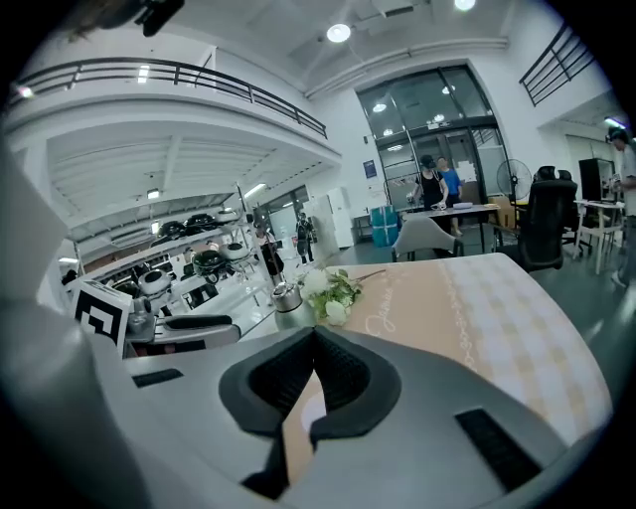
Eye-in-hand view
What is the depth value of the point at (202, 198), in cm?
143.2 cm.
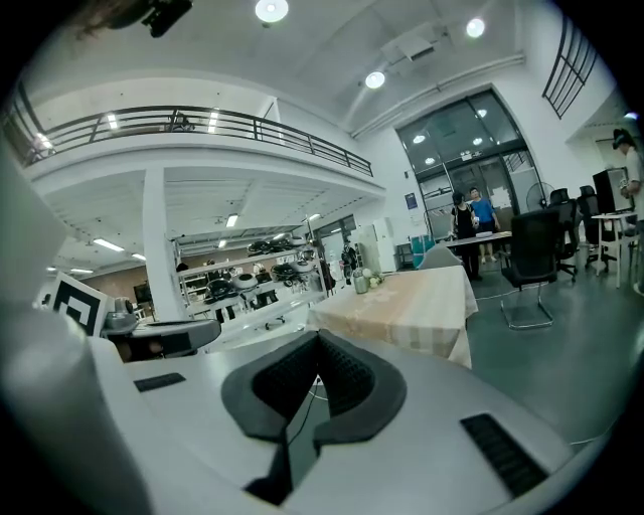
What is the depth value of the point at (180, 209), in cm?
254.2 cm.
